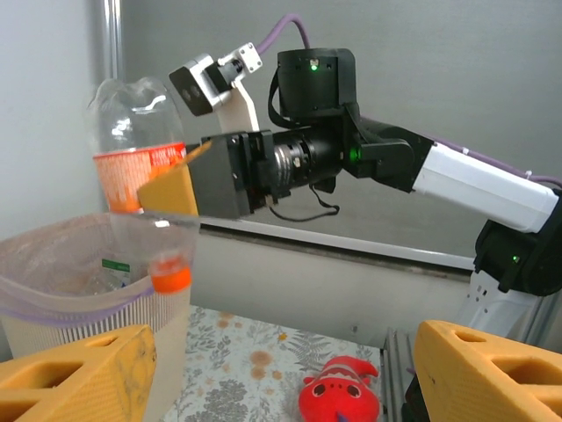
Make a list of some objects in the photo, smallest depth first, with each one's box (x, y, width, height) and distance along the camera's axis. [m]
red plush toy: [299, 356, 80, 66]; 0.558 m
clear plastic bag: [0, 214, 199, 108]; 0.577 m
white trash bin: [0, 214, 199, 208]; 0.613 m

